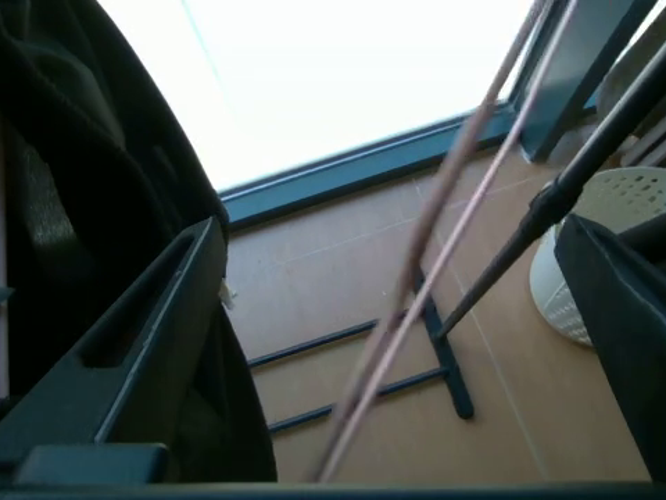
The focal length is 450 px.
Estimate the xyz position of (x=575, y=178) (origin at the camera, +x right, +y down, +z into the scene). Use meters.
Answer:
(0.181, -0.054, 0.323)

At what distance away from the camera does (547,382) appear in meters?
1.05

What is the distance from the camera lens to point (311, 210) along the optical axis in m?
1.29

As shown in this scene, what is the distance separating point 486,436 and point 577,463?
0.689 ft

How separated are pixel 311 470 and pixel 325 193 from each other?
0.71 metres

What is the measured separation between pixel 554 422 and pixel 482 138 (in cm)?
78.0

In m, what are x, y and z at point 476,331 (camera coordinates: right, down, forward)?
(0.363, 0.202, 1.109)

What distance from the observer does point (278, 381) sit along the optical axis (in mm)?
1125

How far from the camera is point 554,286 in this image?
987 mm

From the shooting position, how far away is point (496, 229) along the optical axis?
1.21 metres

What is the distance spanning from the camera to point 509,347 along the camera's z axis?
1.08m

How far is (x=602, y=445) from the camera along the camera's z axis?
3.238ft

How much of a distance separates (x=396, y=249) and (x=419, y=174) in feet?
0.81

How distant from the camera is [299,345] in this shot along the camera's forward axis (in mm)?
1144

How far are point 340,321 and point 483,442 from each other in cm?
44.3

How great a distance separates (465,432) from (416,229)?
1.712ft

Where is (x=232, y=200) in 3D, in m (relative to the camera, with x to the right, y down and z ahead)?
(-0.283, -0.144, 1.306)

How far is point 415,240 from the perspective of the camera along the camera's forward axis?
3.944ft
